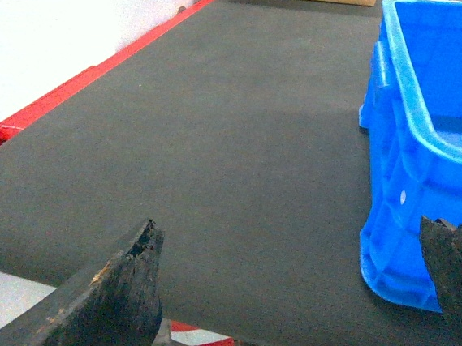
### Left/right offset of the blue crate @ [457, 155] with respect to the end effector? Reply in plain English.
With respect to the gripper tips, the lateral displacement of the blue crate @ [457, 155] is 9.5 cm right.

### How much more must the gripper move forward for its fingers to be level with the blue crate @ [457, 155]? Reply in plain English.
The fingertips would draw level with the blue crate @ [457, 155] after a forward move of 7.9 cm.

